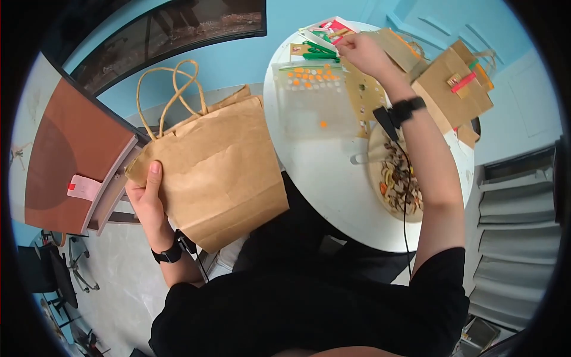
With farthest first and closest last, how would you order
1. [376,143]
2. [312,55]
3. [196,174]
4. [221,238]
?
[312,55], [376,143], [221,238], [196,174]

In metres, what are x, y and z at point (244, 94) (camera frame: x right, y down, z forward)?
(-0.055, -0.106, 0.203)

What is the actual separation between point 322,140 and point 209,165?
0.276 metres

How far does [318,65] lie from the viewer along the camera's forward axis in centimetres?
43.5

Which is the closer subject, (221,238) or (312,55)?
(221,238)

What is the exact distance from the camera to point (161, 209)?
221mm

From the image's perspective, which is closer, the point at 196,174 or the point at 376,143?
the point at 196,174

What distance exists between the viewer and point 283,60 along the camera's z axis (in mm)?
453

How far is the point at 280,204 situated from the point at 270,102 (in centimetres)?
25.4

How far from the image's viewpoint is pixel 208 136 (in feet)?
0.668

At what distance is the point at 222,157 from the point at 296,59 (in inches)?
15.99

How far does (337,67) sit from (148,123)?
1.159m

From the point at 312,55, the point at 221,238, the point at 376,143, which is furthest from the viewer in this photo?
the point at 312,55

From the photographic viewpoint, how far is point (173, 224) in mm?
303

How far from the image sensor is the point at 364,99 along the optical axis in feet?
1.466

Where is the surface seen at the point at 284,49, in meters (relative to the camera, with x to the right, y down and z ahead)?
(-0.016, -0.407, 0.460)

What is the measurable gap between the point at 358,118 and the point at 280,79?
0.229 meters

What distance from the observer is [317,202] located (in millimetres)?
408

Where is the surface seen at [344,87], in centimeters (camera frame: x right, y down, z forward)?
(15.1, -25.3, 43.5)

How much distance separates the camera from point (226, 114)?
18.8 centimetres

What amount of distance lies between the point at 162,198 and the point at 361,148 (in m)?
0.435

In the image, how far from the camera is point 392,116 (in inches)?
10.57
